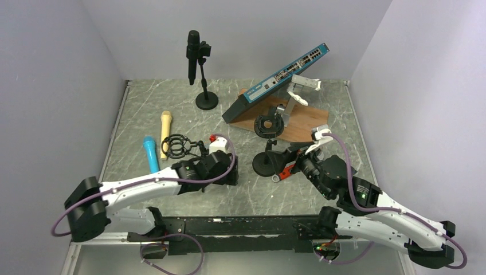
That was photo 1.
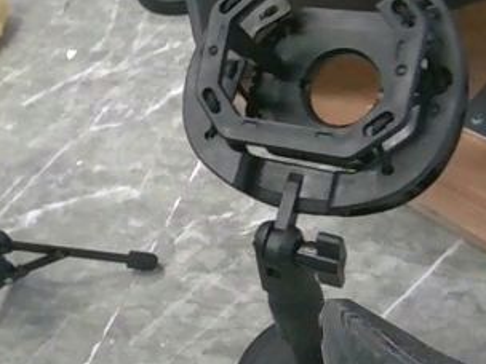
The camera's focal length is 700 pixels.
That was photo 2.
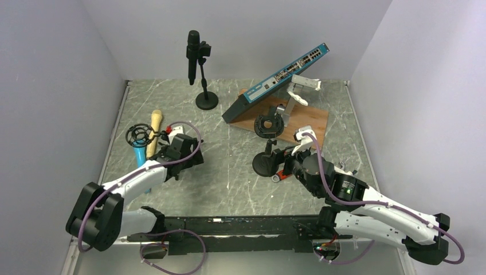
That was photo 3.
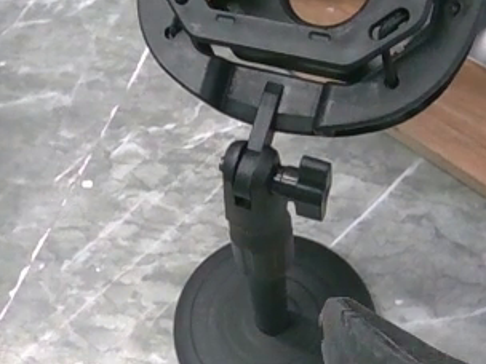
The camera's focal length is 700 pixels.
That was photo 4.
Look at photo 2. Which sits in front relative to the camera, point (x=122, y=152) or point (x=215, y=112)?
Point (x=215, y=112).
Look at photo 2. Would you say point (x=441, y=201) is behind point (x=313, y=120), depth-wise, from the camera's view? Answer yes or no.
Yes.
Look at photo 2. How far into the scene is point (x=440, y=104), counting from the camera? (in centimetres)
25.0 cm.
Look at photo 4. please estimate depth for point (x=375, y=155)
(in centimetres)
43.7 cm.
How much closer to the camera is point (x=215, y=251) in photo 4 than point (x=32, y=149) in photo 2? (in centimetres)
18.3 cm.
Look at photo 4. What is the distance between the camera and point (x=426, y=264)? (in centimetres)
40.2 cm.
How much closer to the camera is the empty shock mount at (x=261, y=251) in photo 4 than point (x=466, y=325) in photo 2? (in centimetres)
16.8 cm.
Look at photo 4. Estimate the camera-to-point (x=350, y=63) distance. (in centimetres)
19.8 cm.
